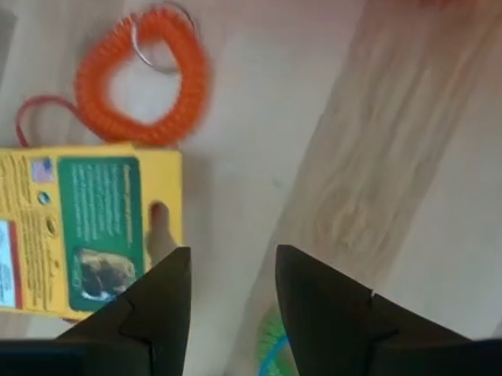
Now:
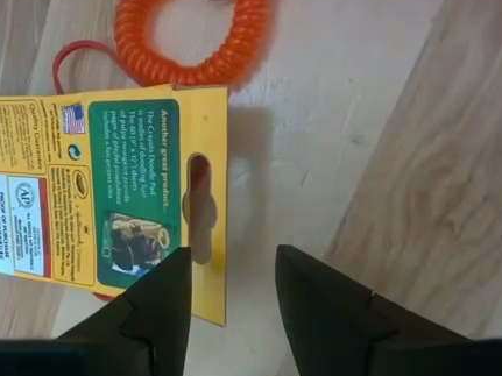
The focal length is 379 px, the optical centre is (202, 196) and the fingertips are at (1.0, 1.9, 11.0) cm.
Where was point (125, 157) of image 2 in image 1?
[92, 203]
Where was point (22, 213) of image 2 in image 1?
out of view
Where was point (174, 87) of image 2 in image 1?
[134, 147]
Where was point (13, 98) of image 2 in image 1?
out of view
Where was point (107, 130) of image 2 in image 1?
[75, 180]
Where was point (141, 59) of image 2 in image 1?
[101, 118]
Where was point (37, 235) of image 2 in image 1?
[7, 271]
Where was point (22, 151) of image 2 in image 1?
out of view
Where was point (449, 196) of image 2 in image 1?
[343, 224]
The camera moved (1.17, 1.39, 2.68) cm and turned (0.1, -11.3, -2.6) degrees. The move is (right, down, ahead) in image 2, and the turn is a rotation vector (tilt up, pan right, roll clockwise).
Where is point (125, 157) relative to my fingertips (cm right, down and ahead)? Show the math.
In image 1: (92, 203)
Lens distortion: small
With the camera's turn undone = (92, 203) rotated by (-0.1, 11.3, 2.6) degrees = (169, 200)
Shift in x = 169 − 125 = 44 px
Pixels from centre = 169 − 202 = -33 px
Depth = (focal length × move right − pixels from centre × move ahead) ÷ shift = (379 × 1.17 − (-33) × 2.68) ÷ 44 = (443.43 − (-88.44)) ÷ 44 = 531.87 ÷ 44 = 12.1 cm
Right of the camera = (x − centre x) × depth ÷ focal length = (125 − 202) × 12.1 ÷ 379 = -2.5 cm
Down from the camera = (y − centre y) × depth ÷ focal length = (157 − 196) × 12.1 ÷ 379 = -1.2 cm
From the fingertips = (right, down, depth) − fingertips = (-2.5, -1.2, 12.1) − (1.0, 1.9, 11.0) = (-3.5, -3.1, 1.1) cm
Between the fingers? no
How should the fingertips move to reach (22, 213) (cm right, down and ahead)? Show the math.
In image 1: out of view, so can't triangulate
Depth by eye ≈ 14.2 cm
Right of the camera = (x − centre x) × depth ÷ focal length = (22 − 202) × 14.2 ÷ 379 = -6.7 cm
Down from the camera = (y − centre y) × depth ÷ focal length = (213 − 196) × 14.2 ÷ 379 = 0.6 cm
From the fingertips = (right, down, depth) − fingertips = (-6.7, 0.6, 14.2) − (1.0, 1.9, 11.0) = (-7.7, -1.3, 3.2) cm
Between the fingers? no
